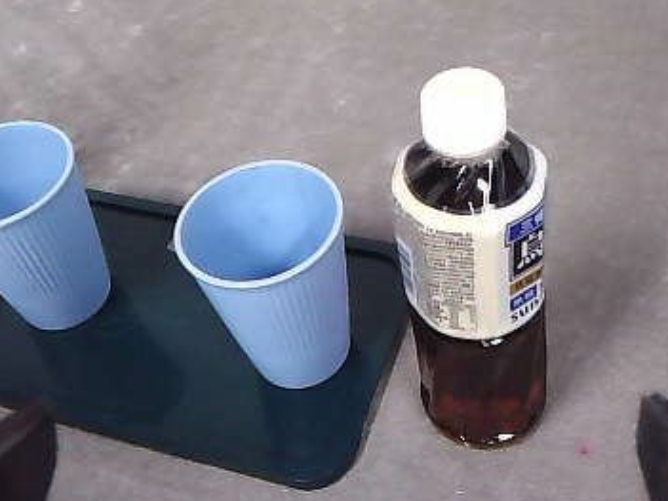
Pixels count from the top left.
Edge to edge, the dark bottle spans 6 cm.
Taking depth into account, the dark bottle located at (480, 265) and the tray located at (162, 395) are 23 cm apart.
